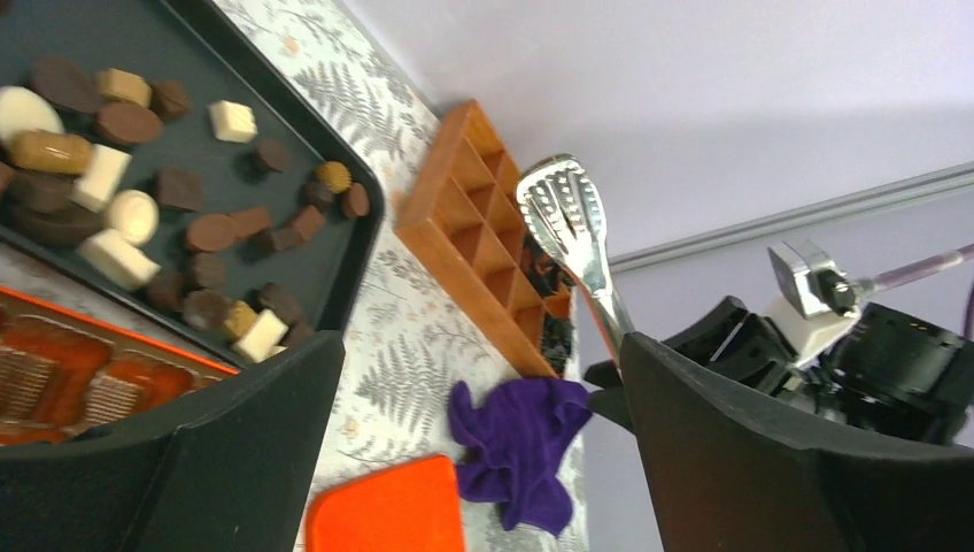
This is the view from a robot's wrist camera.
**Which side of centre, right or left, is the only one the part of the shallow black plastic tray at (163,39) is present in? Answer in JSON.**
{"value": "left"}

**Turn this photo 90° to the right: does the chocolate at (126,123) end up below or above the orange lid at (391,511)? Answer in JSON.**
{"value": "above"}

**To wedge a folded napkin into the gap between the orange lid at (391,511) and the chocolate at (126,123), which side of the chocolate at (126,123) should it go against, from the camera's view: right or left? Answer in JSON.**
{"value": "right"}

